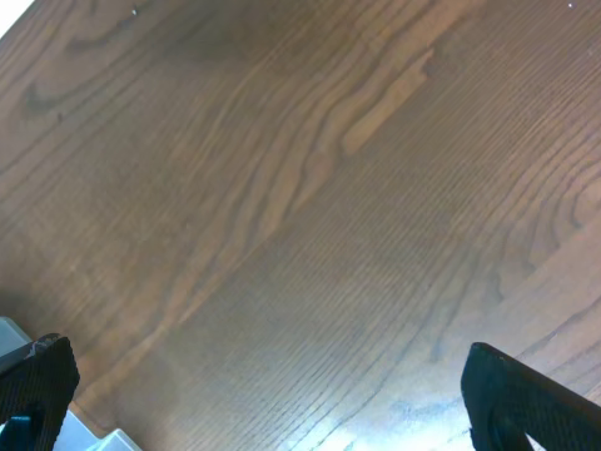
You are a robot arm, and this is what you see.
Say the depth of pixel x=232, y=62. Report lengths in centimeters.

38.0 cm

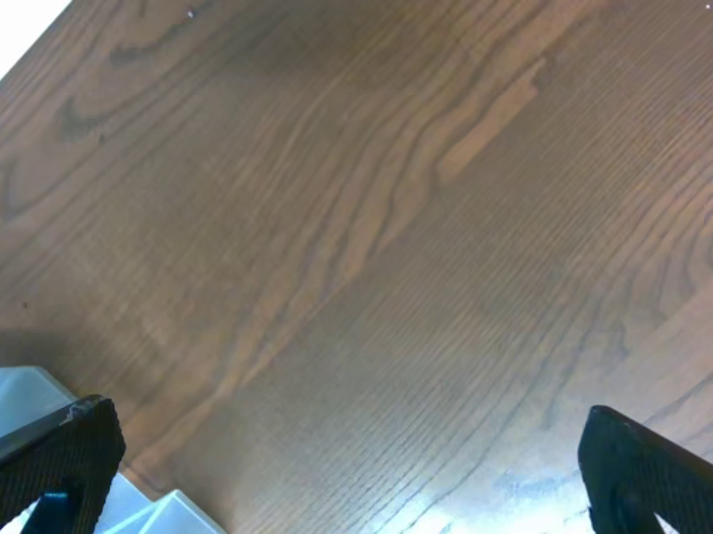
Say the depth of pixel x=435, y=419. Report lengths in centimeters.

36.1 cm

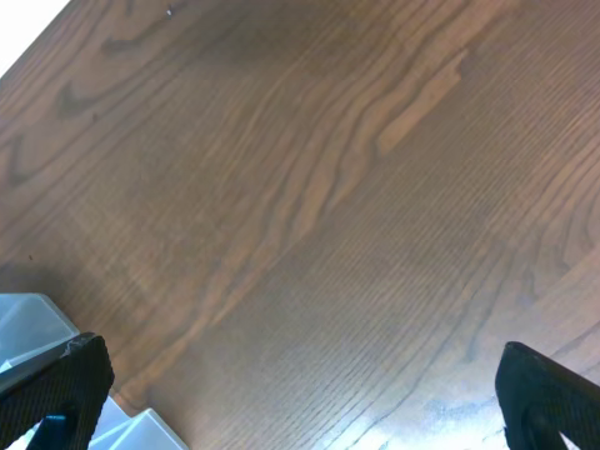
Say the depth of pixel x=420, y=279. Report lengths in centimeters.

35.8 cm

